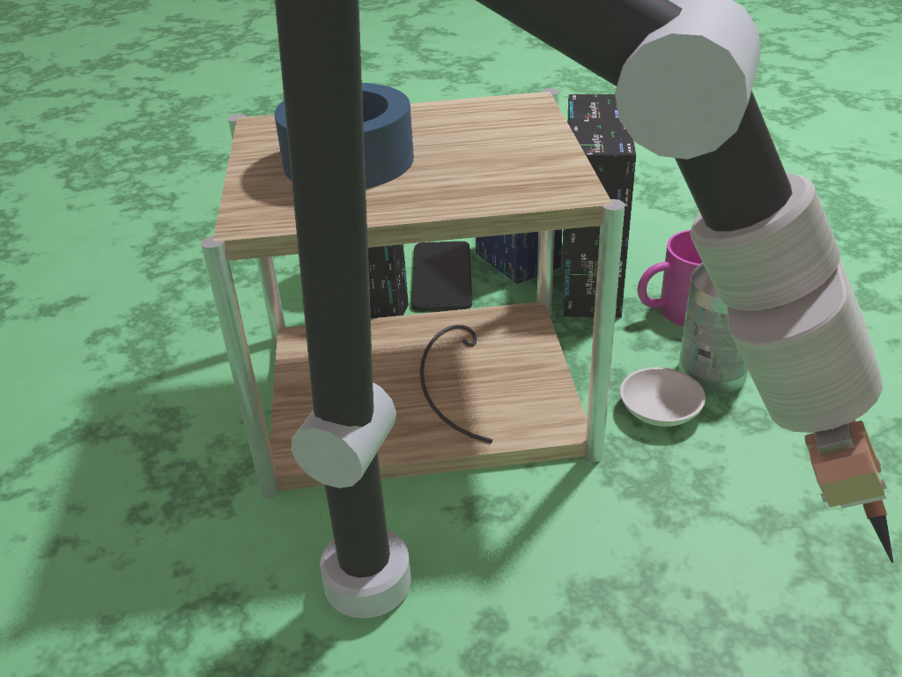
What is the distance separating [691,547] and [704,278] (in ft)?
0.845

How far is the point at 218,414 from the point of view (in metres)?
0.905

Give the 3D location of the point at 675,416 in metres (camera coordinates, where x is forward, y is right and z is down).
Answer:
(0.870, 0.220, 0.076)

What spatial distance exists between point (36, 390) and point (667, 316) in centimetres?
69.5

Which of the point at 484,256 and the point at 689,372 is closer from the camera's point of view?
the point at 689,372

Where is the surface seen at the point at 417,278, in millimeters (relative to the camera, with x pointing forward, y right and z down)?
(1080, -41, -72)

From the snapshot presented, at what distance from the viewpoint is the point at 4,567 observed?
757 mm

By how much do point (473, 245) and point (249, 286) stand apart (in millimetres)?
290

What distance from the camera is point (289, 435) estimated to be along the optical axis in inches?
33.46

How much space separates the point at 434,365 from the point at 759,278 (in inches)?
21.59

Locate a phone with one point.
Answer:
(441, 276)

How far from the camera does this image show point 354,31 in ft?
1.457

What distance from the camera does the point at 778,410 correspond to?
0.426 m

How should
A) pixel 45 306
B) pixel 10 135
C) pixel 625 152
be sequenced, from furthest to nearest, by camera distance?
pixel 10 135
pixel 45 306
pixel 625 152

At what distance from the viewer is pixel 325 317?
540 millimetres

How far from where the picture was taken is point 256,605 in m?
0.716

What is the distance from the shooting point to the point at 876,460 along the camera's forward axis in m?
0.419

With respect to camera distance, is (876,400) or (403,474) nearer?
(876,400)
